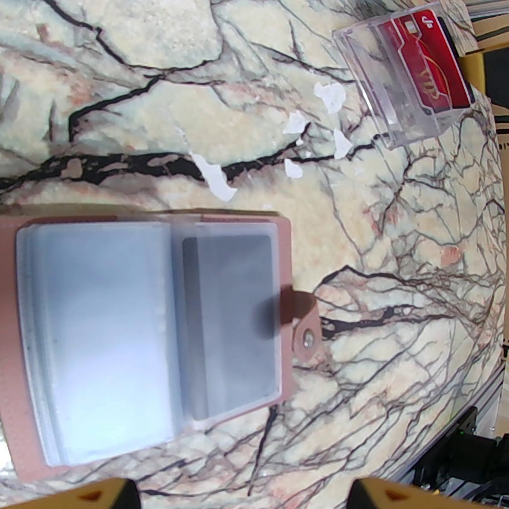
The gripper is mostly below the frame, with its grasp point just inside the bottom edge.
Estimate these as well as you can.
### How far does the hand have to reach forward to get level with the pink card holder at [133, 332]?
7.4 centimeters

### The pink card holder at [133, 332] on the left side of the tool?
Yes

